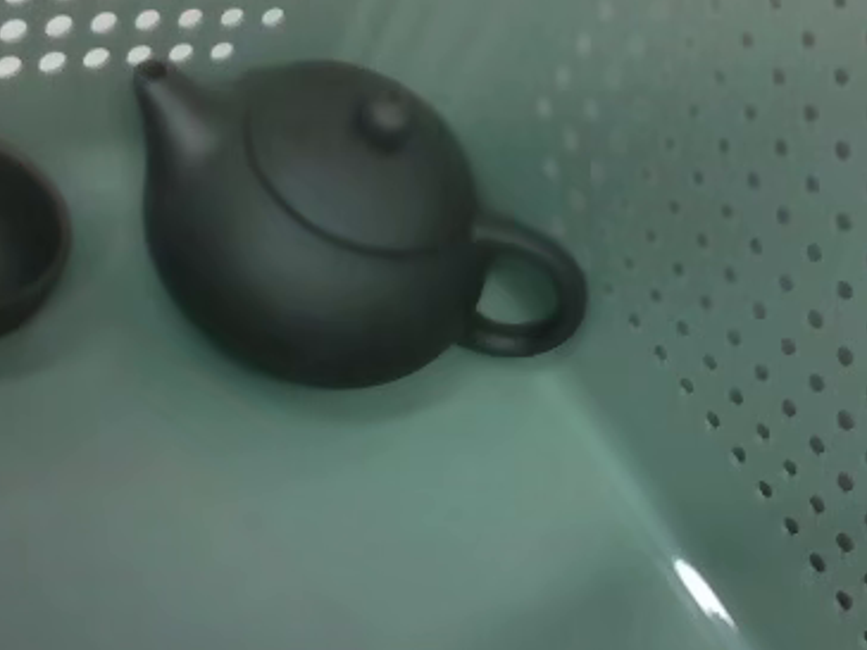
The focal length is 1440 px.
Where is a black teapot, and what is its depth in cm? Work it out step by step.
Position in the image: (325, 236)
Edge pixels: (148, 225), (520, 225)
Apparent span = 520 - 148 = 372 px
True span: about 8.5 cm
Depth = focal length * true span / apparent span = 1440 * 8.5 / 372 = 32.9 cm
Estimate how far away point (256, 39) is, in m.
0.338
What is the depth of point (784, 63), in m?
0.290
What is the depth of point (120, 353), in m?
0.324
